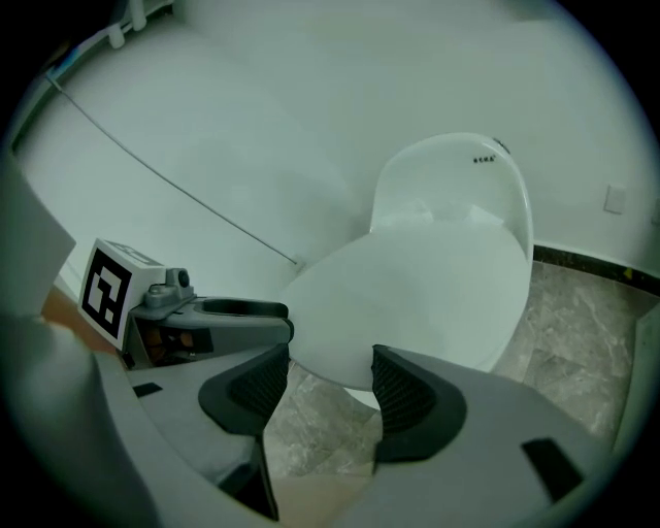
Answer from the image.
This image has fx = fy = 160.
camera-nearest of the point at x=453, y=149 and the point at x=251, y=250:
point at x=453, y=149
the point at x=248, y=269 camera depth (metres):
0.733
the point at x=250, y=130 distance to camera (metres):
0.606
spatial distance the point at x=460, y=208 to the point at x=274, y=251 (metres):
0.782
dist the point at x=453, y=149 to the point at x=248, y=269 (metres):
0.887
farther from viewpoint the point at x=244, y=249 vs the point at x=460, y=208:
point at x=244, y=249
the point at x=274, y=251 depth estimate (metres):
0.789
